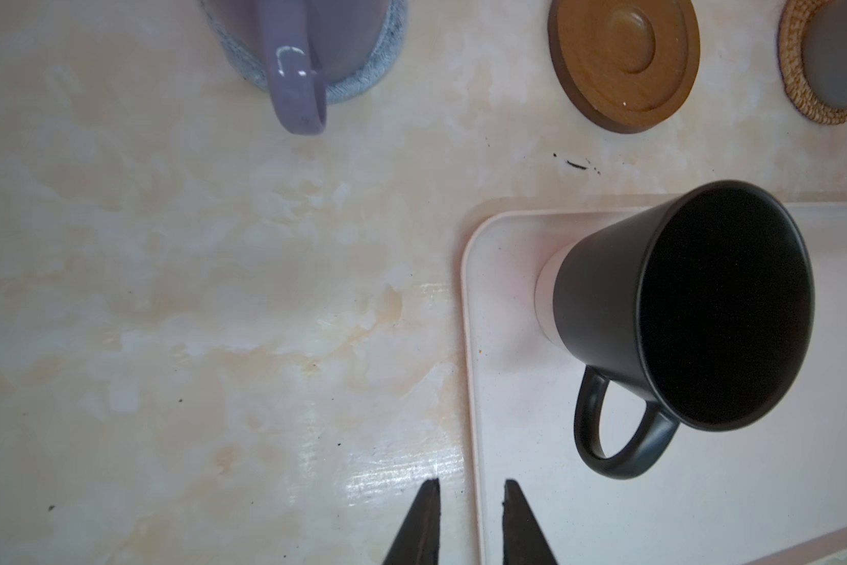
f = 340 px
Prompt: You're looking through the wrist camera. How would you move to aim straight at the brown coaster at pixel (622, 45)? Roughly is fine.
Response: right by 105 mm, up by 127 mm

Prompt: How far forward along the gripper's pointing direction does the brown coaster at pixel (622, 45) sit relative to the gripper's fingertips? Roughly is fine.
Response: ~213 mm

